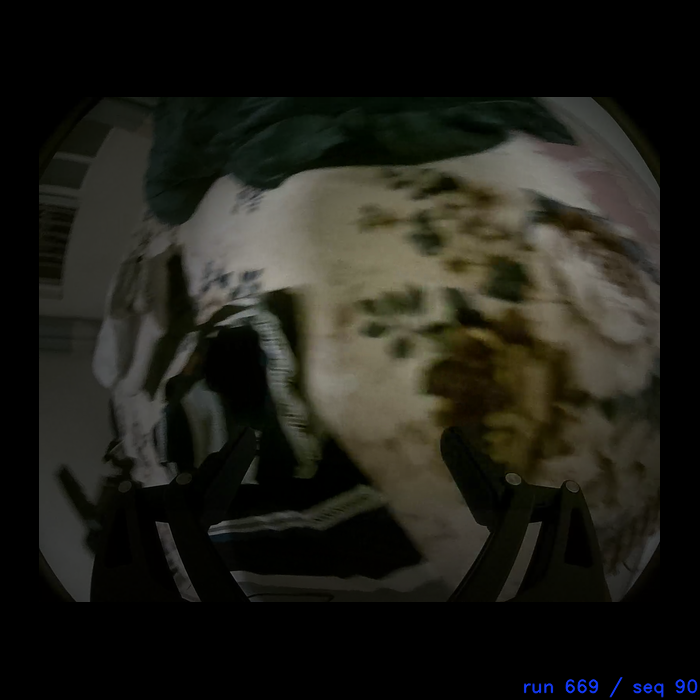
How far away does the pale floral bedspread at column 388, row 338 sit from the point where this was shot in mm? 200 mm
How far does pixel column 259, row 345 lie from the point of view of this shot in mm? 227 mm
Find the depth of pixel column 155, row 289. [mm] 302 mm
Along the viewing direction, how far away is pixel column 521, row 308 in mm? 152 mm
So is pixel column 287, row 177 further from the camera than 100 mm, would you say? yes
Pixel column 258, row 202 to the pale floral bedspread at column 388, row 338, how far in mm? 280 mm
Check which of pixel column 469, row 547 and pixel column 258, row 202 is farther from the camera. pixel column 258, row 202
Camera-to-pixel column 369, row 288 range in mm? 208 mm
